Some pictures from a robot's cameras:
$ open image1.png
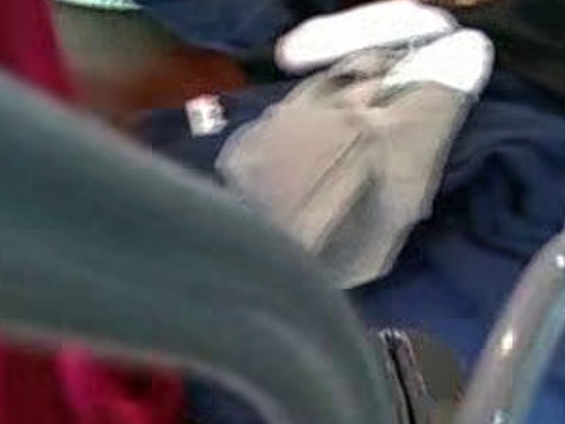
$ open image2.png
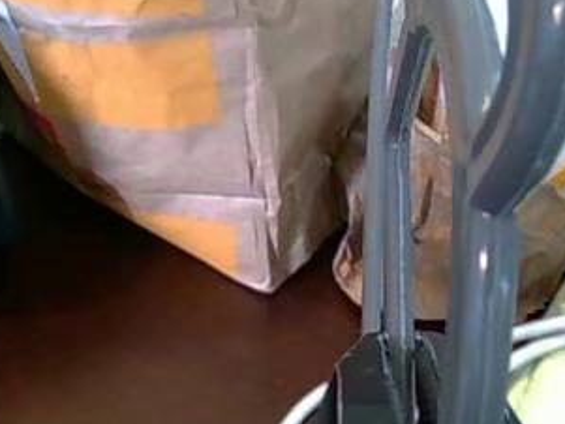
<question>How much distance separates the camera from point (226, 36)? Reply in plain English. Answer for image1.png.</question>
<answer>0.682 m.</answer>
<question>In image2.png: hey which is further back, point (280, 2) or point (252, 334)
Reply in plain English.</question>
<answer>It would be point (252, 334).</answer>
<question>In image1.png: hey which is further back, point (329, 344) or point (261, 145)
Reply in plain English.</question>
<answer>Point (261, 145) is the more distant one.</answer>
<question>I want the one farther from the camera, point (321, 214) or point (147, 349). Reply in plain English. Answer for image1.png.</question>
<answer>Probably point (321, 214).</answer>
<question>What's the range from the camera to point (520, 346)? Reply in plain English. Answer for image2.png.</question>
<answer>0.303 m from the camera.</answer>
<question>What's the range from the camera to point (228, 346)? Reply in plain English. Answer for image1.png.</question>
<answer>It's roughly 0.064 m from the lens.</answer>
